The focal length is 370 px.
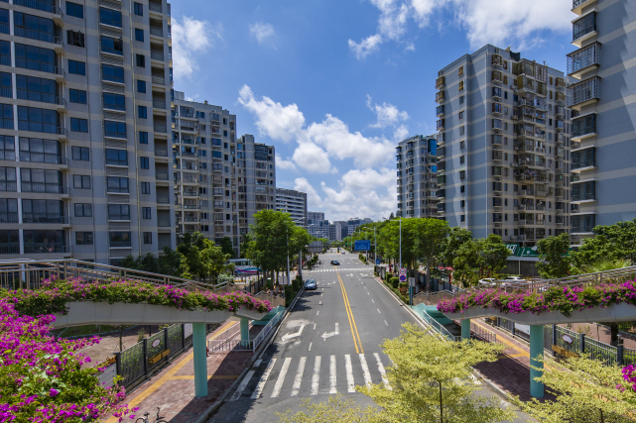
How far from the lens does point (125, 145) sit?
39.6 m

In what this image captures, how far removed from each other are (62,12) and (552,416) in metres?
46.1

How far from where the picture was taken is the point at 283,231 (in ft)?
136

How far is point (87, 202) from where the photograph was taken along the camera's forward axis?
3755 cm

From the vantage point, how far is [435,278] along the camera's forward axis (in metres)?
46.9

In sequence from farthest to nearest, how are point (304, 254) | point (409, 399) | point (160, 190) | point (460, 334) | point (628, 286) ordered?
point (304, 254) → point (160, 190) → point (460, 334) → point (628, 286) → point (409, 399)

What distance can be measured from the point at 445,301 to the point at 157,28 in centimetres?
4514

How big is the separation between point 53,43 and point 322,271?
54.1m

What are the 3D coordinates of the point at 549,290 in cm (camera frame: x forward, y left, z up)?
(1344, -951, -330)

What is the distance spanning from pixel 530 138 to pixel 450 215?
16901 mm

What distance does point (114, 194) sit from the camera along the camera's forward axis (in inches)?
1523

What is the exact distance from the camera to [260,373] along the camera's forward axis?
65.9 feet

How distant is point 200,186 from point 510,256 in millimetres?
57352

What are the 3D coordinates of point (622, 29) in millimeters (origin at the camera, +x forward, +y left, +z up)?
(29746, -26145, 15315)

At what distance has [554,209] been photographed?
58347mm

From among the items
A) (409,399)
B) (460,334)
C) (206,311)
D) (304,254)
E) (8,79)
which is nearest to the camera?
(409,399)

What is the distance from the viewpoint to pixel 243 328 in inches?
952

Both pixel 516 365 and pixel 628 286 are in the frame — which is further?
pixel 516 365

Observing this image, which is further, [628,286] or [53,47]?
[53,47]

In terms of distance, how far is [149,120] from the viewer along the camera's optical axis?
139ft

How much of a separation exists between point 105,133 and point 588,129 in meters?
45.3

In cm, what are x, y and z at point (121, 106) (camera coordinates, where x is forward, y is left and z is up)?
(3984, 1824, 951)
